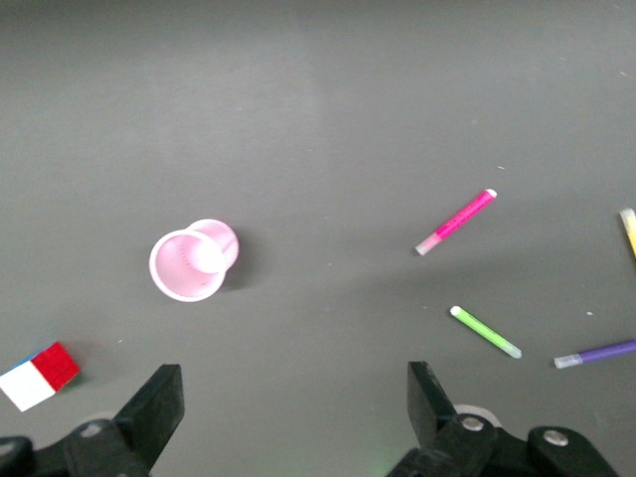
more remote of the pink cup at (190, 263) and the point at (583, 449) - The pink cup at (190, 263).
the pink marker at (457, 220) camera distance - 54.8 cm.
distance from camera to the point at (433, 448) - 9.3 cm.
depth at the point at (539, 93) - 51.3 cm.
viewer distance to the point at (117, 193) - 53.9 cm.
